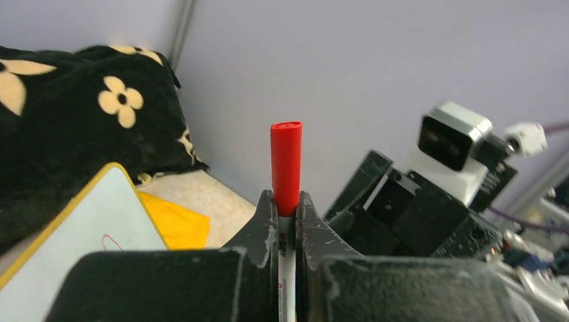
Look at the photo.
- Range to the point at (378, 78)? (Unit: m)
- 0.716 metres from the camera.
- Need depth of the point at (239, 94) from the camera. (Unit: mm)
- 871 millimetres, roughly.
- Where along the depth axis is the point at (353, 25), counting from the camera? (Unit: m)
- Close to 0.702 metres.
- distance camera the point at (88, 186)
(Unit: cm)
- It's 35.0 centimetres away.
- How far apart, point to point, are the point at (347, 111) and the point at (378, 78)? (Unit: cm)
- The distance is about 11.2 centimetres.
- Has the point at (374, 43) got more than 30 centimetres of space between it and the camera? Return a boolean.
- True
